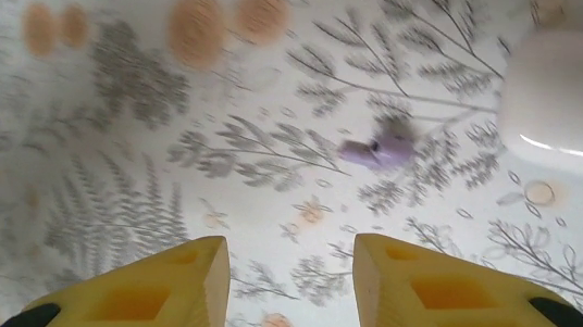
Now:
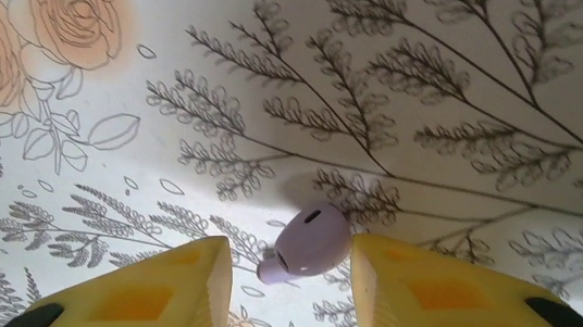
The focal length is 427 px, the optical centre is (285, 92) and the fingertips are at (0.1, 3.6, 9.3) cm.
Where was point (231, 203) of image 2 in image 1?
[320, 120]
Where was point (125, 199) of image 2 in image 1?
[258, 123]
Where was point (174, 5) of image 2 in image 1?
[311, 11]
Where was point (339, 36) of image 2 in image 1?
[385, 23]
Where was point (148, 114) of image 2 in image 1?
[284, 68]
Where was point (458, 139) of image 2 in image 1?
[439, 73]
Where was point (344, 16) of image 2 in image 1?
[388, 14]
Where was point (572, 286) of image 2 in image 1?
[498, 157]
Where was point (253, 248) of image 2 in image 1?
[328, 149]
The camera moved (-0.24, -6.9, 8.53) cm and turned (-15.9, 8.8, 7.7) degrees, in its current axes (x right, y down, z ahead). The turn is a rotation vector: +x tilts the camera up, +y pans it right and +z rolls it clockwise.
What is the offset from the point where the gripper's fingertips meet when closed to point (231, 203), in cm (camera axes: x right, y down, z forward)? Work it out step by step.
Match in image 1: (320, 120)
Lens distortion: small
With the camera's turn undone = (320, 120) rotated by (15.9, -8.8, -7.7) degrees = (249, 0)
Disparity in y = 0 - 203 = -203 px
Pixels from centre = 0 - 92 = -92 px
Depth = (focal length × move down - pixels from centre × move ahead) / disparity = (427 × (-6.9) - (-92) × 8.53) / (-203) = (-2946.3 - (-784.76)) / (-203) = -2161.54 / (-203) = 10.6 cm
Right of the camera = (x - centre x) × depth / focal length = (231 - 285) × 10.6 / 427 = -1.3 cm
Down from the camera = (y - centre y) × depth / focal length = (203 - 92) × 10.6 / 427 = 2.8 cm
Offset = (right, down, depth) - fingertips = (-1.3, 2.8, 10.6) - (0.1, 3.6, 9.3) = (-1.4, -0.8, 1.3) cm
Would closing now pinch that exact spot? maybe
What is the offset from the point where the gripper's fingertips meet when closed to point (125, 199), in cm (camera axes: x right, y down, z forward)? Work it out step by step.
Match in image 1: (258, 123)
Lens distortion: small
With the camera's turn undone = (258, 123) rotated by (15.9, -8.8, -7.7) degrees = (186, 11)
Disparity in y = 11 - 199 = -188 px
Pixels from centre = 11 - 92 = -81 px
Depth = (focal length × move down - pixels from centre × move ahead) / disparity = (427 × (-6.9) - (-81) × 8.53) / (-188) = (-2946.3 - (-690.93)) / (-188) = -2255.37 / (-188) = 12.0 cm
Right of the camera = (x - centre x) × depth / focal length = (125 - 285) × 12.0 / 427 = -4.5 cm
Down from the camera = (y - centre y) × depth / focal length = (199 - 92) × 12.0 / 427 = 3.0 cm
Offset = (right, down, depth) - fingertips = (-4.5, 3.0, 12.0) - (0.1, 3.6, 9.3) = (-4.6, -0.6, 2.7) cm
Would closing now pinch that exact spot? no
